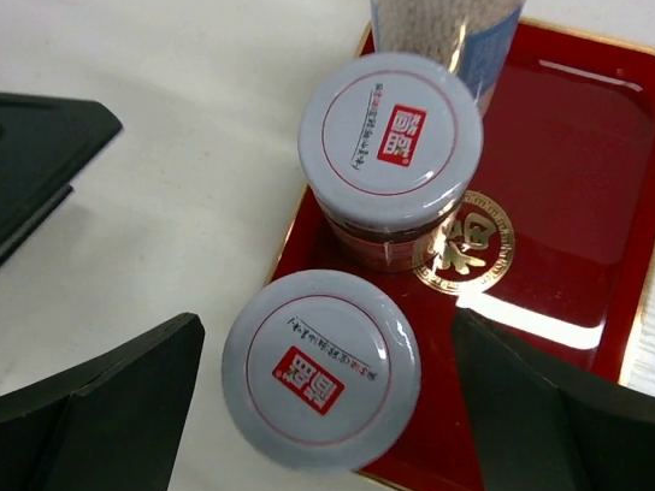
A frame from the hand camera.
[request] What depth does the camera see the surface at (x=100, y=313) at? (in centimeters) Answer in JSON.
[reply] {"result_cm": 26.2}
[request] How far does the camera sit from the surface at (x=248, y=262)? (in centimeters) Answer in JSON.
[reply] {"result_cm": 25.6}
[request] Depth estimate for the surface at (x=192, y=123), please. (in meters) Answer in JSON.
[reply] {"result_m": 0.281}
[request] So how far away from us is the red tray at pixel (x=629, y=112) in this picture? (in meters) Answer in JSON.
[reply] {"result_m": 0.244}
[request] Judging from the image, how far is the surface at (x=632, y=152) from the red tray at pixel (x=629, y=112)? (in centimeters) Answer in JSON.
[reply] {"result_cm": 2.2}
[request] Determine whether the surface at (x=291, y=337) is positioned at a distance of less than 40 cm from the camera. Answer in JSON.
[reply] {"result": true}
